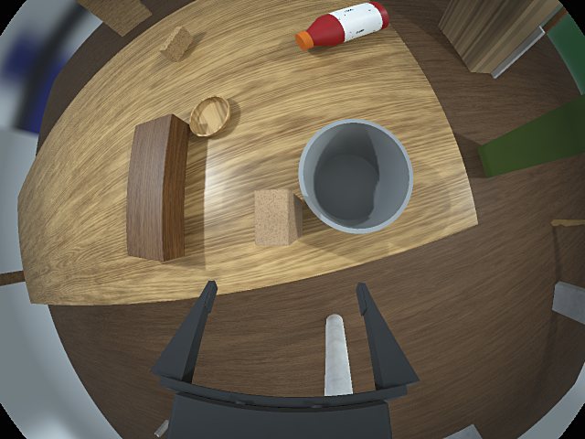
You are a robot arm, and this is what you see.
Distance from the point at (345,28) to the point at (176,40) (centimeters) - 30.5 cm
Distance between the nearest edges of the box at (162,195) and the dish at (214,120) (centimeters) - 0.6 cm
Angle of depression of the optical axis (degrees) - 82°
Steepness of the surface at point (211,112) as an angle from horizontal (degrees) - 0°
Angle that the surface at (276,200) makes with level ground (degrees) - 0°
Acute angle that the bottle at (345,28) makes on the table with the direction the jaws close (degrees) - 31°
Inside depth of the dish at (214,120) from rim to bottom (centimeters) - 1.1 cm
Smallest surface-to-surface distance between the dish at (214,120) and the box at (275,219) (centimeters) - 13.2 cm
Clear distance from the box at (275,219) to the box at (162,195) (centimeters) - 14.7 cm
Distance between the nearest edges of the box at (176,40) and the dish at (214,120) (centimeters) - 15.4 cm
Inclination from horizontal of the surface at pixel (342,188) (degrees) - 0°
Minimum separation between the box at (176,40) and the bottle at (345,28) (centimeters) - 23.1 cm
